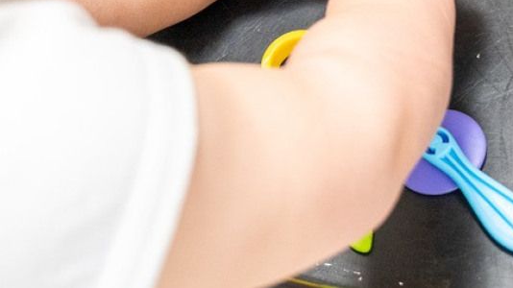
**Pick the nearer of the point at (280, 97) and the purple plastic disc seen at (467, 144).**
The point at (280, 97) is nearer the lens.

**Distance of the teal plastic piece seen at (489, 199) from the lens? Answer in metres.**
Depth: 0.718 metres.

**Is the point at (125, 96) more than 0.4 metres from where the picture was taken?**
Yep.

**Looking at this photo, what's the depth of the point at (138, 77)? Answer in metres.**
Approximately 0.592 metres.

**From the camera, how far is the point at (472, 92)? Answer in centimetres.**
The depth is 75.3 centimetres.

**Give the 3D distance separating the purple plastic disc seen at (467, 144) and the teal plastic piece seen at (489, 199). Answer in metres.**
Somewhere around 0.027 metres.

